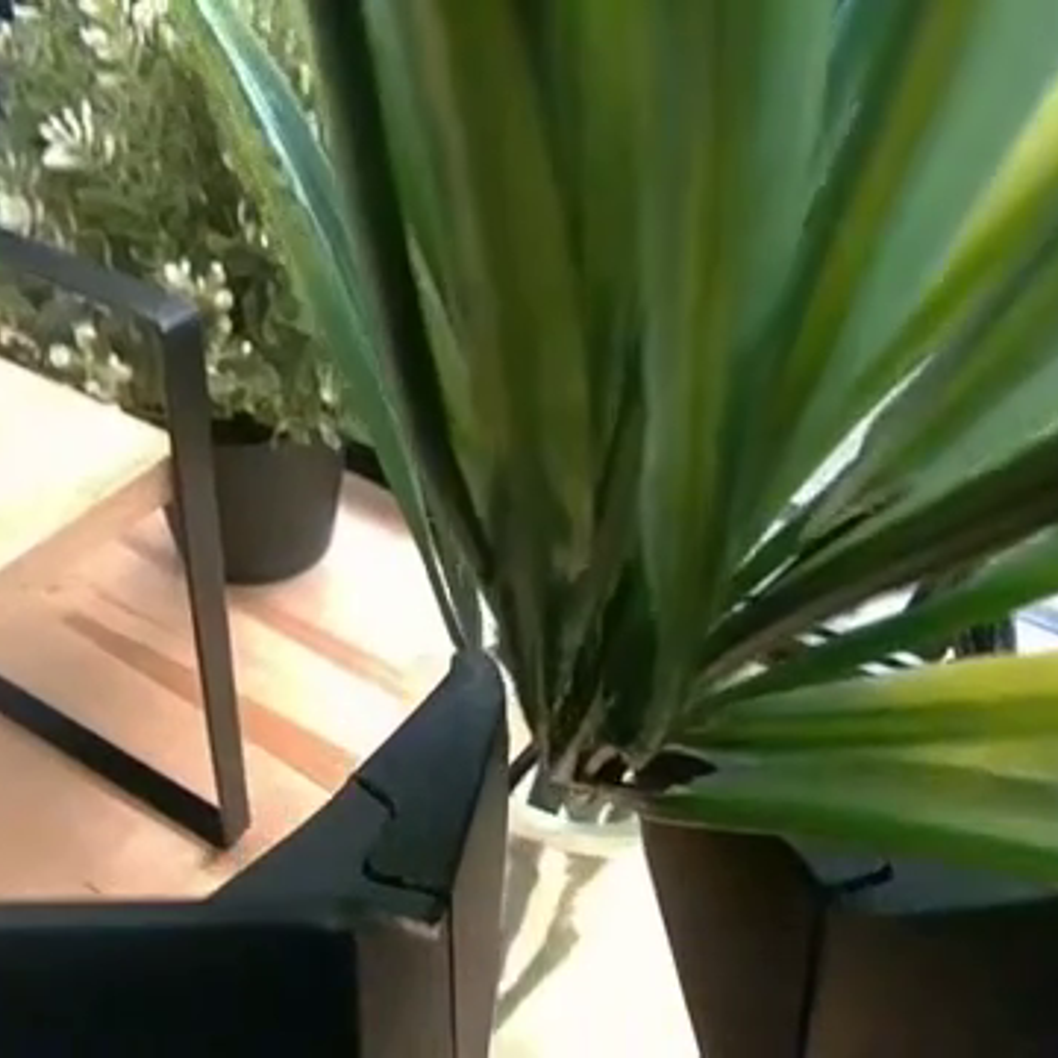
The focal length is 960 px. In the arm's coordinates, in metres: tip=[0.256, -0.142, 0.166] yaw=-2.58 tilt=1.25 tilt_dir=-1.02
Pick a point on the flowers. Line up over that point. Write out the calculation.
Flowers: pixel (709, 383)
Going straight down, the gripper lands at: (555, 876)
Offset right in the image ≈ 0.002 m
Offset up in the image ≈ -0.015 m (as if seen from straight overhead; perspective puts the point's pixel above the landing spot)
Image right, in the arm's axes = (cos(yaw), sin(yaw)) = (cos(-2.58), sin(-2.58)) = (-0.846, -0.533)
Image up, in the arm's axes = (-sin(yaw), cos(yaw)) = (0.533, -0.846)
Move = offset right × image right + offset up × image up = 0.002 × (-0.846, -0.533) + (-0.015) × (0.533, -0.846) = (-0.010, 0.012) m
Goal = tip + move = (0.256, -0.142) + (-0.010, 0.012) = (0.246, -0.130) m
Length of the move = √((-0.010)² + 0.012²) = 0.016 m
Lined up to begin with (within 0.02 m)? 0.016 < 0.02, so yes
